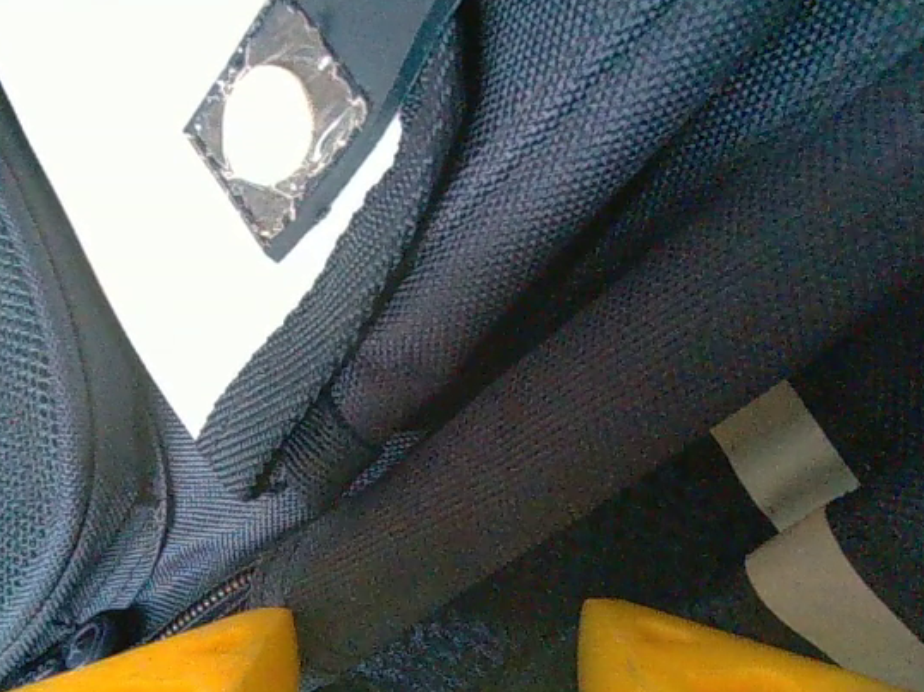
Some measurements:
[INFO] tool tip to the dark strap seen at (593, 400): 4 cm.
